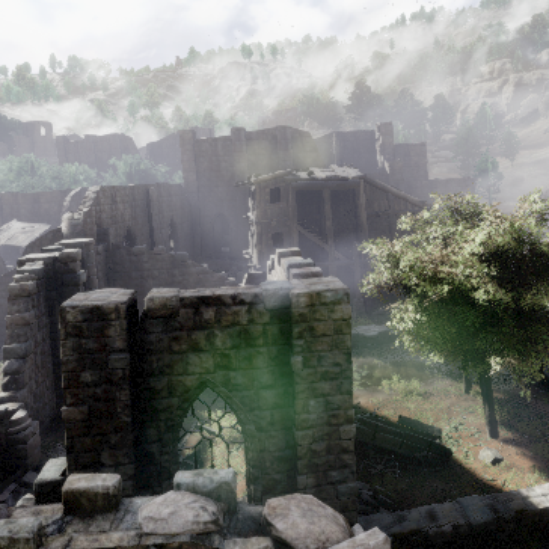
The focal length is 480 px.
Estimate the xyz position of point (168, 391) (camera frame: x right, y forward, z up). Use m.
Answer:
(-2.25, 10.89, -2.40)

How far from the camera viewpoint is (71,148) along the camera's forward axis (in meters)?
70.7

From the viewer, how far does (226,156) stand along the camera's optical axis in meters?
44.8

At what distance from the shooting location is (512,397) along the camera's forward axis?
20.5 m

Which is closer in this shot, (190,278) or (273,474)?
(273,474)

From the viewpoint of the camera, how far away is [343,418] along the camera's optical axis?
11.1m

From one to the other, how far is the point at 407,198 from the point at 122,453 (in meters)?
26.8

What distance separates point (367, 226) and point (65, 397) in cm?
2346

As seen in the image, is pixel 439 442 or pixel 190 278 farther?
pixel 190 278

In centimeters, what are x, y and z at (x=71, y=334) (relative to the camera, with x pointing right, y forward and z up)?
(-405, 1017, -112)

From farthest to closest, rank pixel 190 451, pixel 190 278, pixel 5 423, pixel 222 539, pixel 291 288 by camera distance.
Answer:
pixel 190 278 > pixel 190 451 > pixel 5 423 > pixel 291 288 > pixel 222 539

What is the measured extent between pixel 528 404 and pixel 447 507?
9.33 meters

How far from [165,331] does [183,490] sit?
247 inches

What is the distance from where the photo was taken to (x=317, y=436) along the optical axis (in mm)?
11113

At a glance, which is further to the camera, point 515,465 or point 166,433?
point 515,465

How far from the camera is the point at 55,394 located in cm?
2050

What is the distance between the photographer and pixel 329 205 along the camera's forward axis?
1191 inches

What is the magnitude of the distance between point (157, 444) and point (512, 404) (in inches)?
565

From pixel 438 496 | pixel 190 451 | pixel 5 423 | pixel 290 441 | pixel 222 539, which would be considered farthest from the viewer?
pixel 190 451

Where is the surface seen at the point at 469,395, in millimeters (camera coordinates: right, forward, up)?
(8216, 20786, -4947)

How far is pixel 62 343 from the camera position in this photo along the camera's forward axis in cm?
1018

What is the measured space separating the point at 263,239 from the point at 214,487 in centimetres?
2609

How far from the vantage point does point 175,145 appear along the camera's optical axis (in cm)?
7561
